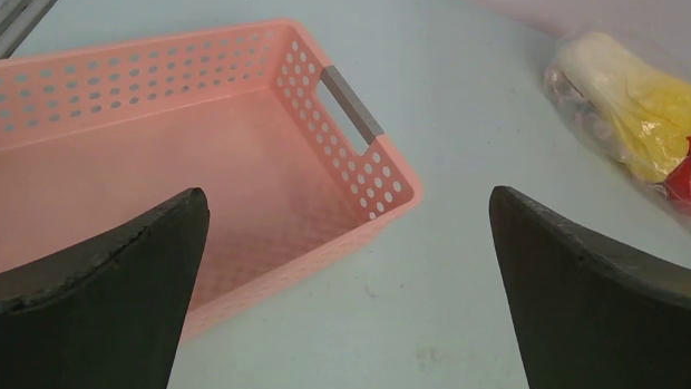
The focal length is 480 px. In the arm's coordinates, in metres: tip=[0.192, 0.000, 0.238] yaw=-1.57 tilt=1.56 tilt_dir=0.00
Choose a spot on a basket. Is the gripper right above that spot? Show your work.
Basket: pixel (38, 146)
Where the gripper would land: (235, 373)
Gap right in the image: about -0.173 m
Gap up in the image: about 0.144 m
Image right, in the arm's axes = (cos(yaw), sin(yaw)) = (cos(-1.57), sin(-1.57)) = (0.001, -1.000)
Image up, in the arm's axes = (-sin(yaw), cos(yaw)) = (1.000, 0.001)
Move = gap right * image right + gap up * image up = -0.173 * (0.001, -1.000) + 0.144 * (1.000, 0.001) = (0.144, 0.173) m
Target = tip + move = (0.192, 0.000) + (0.144, 0.173) = (0.336, 0.173) m
Length of the move = sqrt(0.144^2 + 0.173^2) = 0.225 m
Lined up (within 0.02 m)? 0.225 >= 0.02, so no
